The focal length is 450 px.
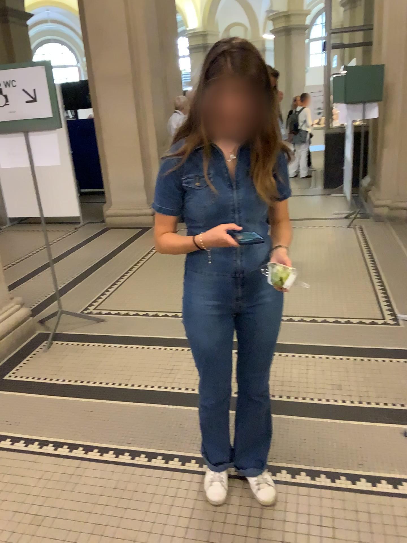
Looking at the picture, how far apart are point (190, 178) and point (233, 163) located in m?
0.14

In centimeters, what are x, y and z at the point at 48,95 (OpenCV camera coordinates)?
(-96, -107, 278)

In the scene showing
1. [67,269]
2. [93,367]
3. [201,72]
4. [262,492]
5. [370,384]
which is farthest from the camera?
[67,269]

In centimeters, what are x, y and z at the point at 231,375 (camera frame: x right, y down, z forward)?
(10, 41, 177)

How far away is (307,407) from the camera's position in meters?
2.30

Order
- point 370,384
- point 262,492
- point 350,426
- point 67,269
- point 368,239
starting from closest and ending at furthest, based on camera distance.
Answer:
point 262,492
point 350,426
point 370,384
point 67,269
point 368,239

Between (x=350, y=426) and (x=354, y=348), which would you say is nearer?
(x=350, y=426)

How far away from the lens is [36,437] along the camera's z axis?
2238 mm

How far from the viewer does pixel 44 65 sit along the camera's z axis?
278 cm

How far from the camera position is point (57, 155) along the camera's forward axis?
2.96 meters

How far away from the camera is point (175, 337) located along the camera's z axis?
3.15m

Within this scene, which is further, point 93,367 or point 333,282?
point 333,282

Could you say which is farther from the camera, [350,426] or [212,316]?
[350,426]

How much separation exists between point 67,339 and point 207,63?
2406 millimetres

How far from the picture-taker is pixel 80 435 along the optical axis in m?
2.23

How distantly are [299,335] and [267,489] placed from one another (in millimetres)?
1352

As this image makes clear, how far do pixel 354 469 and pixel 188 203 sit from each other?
1329mm

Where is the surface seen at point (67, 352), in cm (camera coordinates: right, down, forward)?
(-91, 55, 302)

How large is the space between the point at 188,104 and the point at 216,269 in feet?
1.71

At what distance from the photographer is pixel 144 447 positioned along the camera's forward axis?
2105 millimetres

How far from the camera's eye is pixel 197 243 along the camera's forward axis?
4.64 ft

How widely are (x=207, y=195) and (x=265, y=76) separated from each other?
1.23 ft

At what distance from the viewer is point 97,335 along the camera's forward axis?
3.23m
